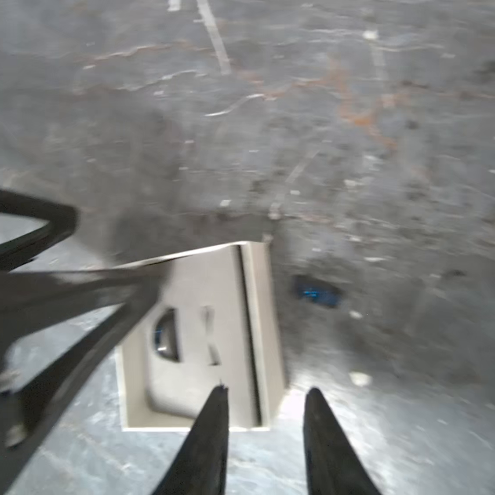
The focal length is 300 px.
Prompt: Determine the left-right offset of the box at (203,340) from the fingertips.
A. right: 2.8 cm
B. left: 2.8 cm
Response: B. left: 2.8 cm

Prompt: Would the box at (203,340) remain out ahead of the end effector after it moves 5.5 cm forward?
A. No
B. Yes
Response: A. No

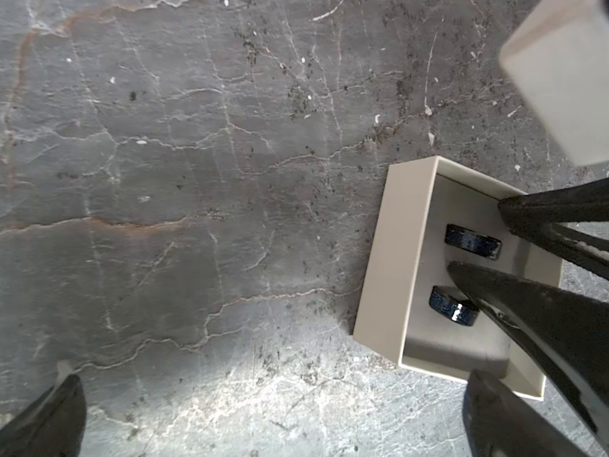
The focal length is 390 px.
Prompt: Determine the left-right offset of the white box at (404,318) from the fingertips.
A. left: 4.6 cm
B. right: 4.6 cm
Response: B. right: 4.6 cm

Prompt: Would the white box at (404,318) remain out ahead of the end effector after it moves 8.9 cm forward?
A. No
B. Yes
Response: A. No

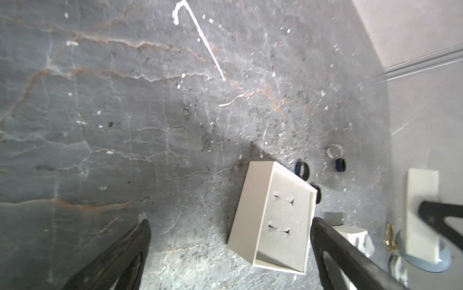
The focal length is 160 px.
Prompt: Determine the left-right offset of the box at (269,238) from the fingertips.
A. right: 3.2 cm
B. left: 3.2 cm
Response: A. right: 3.2 cm

